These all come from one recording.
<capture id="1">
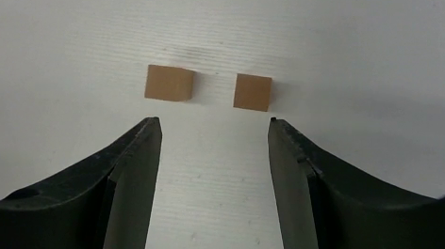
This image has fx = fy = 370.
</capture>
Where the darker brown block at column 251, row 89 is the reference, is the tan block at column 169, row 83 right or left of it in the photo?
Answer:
left
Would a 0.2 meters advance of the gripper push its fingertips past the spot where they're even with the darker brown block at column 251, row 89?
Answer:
yes
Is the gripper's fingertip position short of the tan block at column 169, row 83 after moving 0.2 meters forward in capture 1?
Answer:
no
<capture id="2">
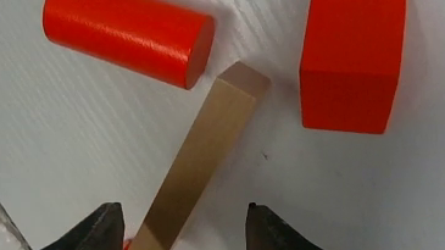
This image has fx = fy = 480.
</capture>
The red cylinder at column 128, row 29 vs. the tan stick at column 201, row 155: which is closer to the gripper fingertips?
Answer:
tan stick
